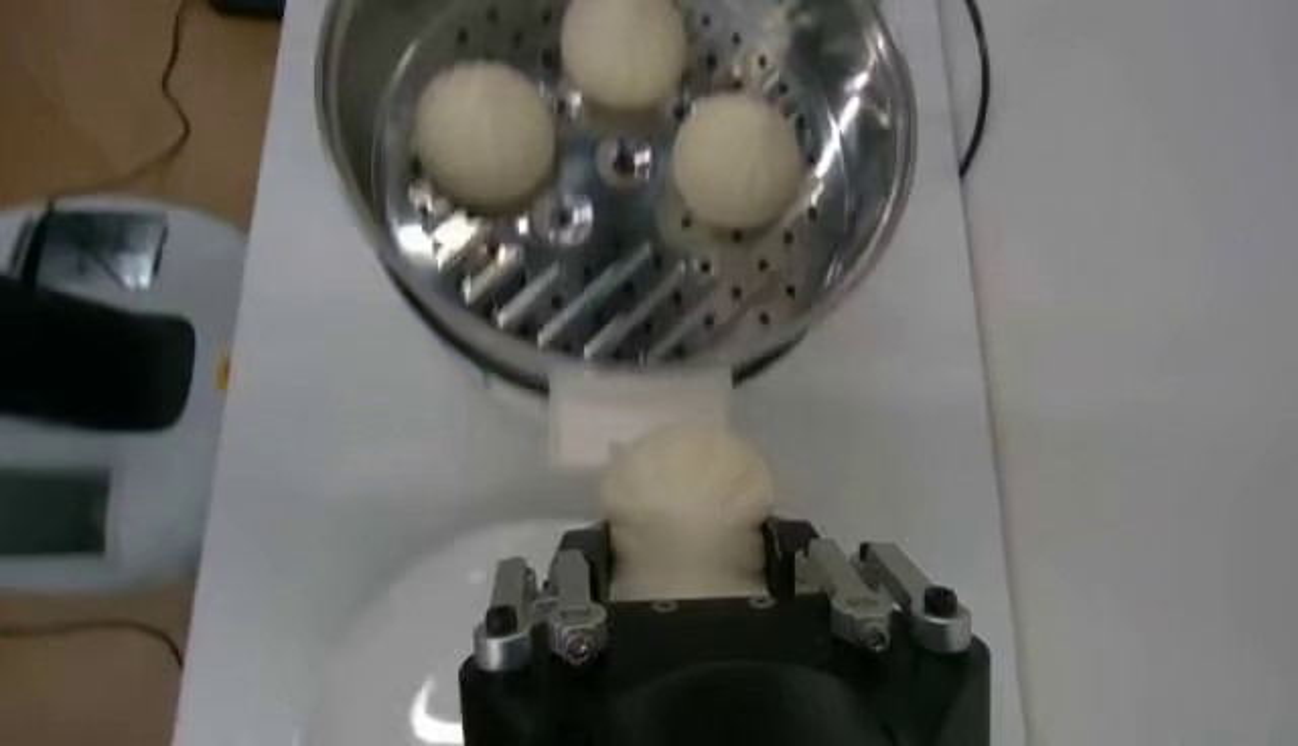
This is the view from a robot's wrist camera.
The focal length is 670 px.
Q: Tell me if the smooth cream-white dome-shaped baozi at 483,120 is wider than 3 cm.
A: Yes.
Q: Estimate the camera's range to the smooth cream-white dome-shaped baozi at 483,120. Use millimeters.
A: Roughly 342 mm.
